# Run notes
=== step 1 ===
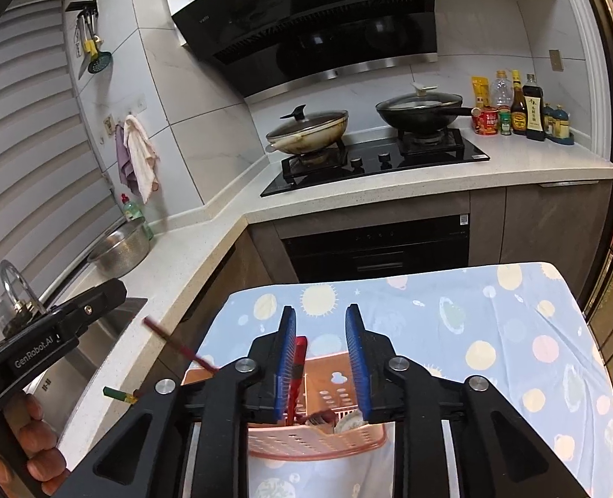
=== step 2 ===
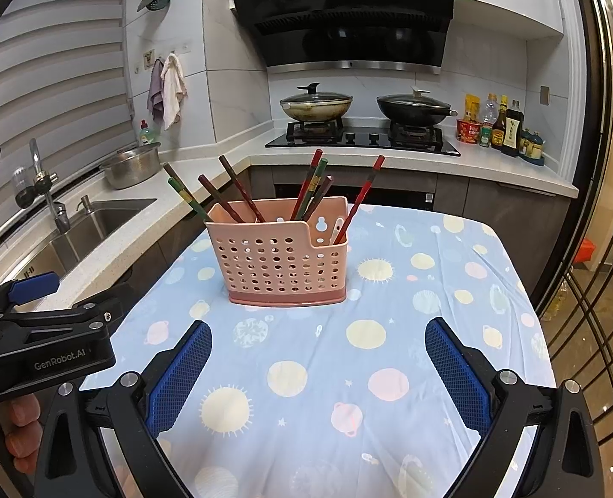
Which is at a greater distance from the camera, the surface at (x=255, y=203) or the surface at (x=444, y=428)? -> The surface at (x=255, y=203).
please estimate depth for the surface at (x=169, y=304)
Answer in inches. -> Around 15.8 inches.
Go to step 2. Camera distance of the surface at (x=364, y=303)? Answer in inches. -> Around 15.2 inches.
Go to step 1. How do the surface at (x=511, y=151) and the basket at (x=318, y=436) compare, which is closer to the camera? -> The basket at (x=318, y=436).
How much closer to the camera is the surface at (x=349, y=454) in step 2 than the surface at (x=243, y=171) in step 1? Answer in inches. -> 34.7 inches.
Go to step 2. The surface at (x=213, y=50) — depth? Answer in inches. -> Around 29.9 inches.
